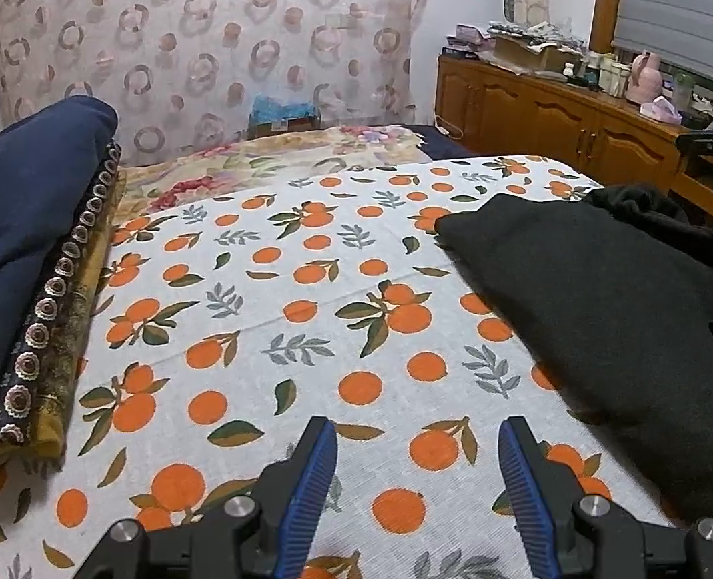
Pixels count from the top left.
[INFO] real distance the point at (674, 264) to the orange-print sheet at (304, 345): 0.272 m
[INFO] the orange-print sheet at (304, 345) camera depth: 0.222 m
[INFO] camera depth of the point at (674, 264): 0.242 m
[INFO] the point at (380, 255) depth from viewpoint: 0.288 m
